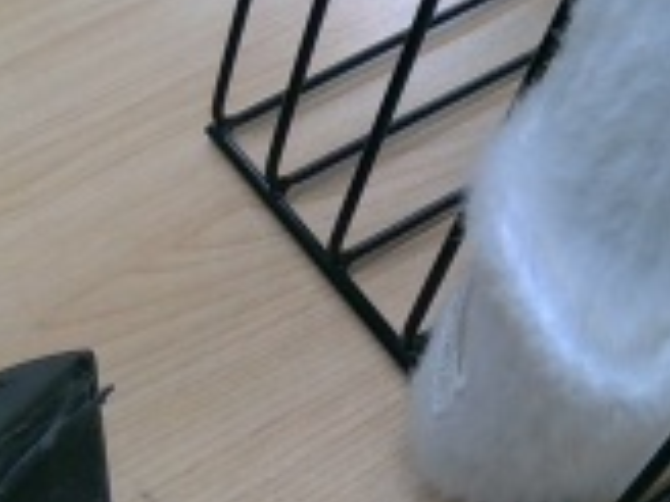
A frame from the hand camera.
How far into the scene is pixel 251,197, counting from the camera in cm?
Answer:
Close to 24.8 centimetres.
How far from the camera would you say pixel 259,10 is in cm?
Answer:
I'd say 30.0 centimetres.
How long would a straight line from pixel 251,197 to pixel 136,99 be in cm?
Answer:
Somewhere around 5.6 centimetres.
How far is pixel 136,99 from where the picture was taken in cm?
Answer:
Somewhere near 27.8 centimetres.
Out of pixel 255,373 and pixel 524,157, which is closer in?
Answer:
Pixel 524,157 sits closer.
Tell me the distance between the camera and pixel 578,206. (Unit: cm)
Answer:
Its depth is about 13.0 centimetres.
What's the distance to pixel 455,108 from the camera position in cm?
Answer:
About 26.4 centimetres.
how far apart pixel 455,108 and pixel 524,157
(Unit: cm)
Answer:
I get 13.3 centimetres.
